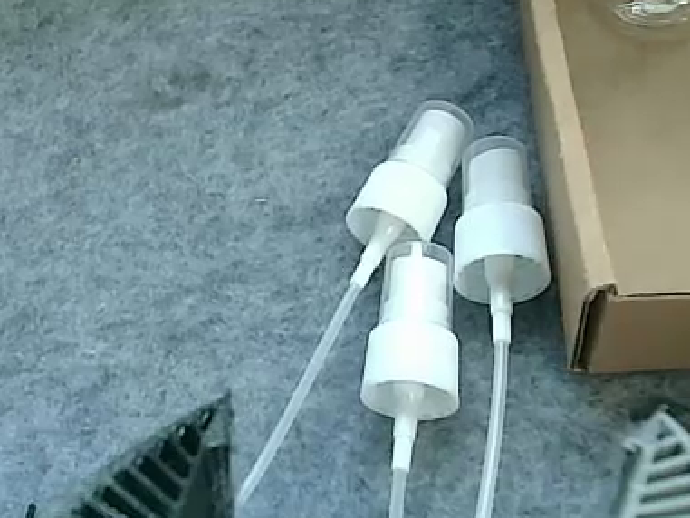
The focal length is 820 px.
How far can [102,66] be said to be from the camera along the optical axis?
0.938 feet

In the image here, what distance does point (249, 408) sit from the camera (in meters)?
0.211

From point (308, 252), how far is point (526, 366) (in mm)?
67

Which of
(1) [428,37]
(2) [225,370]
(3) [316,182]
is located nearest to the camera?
(2) [225,370]

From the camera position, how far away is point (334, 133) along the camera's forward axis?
0.253 meters

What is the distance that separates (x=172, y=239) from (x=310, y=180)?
45 mm

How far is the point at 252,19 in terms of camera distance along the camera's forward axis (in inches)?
11.18

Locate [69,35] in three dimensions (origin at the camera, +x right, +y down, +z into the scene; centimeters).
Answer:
(-10.1, -8.2, 29.7)

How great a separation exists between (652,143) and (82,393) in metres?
0.169

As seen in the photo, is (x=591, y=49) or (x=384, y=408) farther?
(x=591, y=49)

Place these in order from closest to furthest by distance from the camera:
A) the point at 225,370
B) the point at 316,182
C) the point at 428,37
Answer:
the point at 225,370
the point at 316,182
the point at 428,37

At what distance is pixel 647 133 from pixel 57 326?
0.570 ft

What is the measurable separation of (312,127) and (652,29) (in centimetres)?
10.1

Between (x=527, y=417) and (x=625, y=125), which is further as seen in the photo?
(x=625, y=125)

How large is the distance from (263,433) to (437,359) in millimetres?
50

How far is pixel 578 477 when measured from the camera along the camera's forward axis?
0.627ft

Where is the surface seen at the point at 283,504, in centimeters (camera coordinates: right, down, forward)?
(-1.5, 6.0, 19.7)

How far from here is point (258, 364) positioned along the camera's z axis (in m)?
0.217

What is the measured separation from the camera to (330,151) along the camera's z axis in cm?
25.0

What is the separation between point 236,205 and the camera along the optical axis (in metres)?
0.245

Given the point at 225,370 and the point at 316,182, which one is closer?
the point at 225,370

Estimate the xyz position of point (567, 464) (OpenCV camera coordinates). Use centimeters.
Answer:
(5.1, 4.7, 19.3)

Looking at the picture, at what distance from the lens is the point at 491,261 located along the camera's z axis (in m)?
0.200
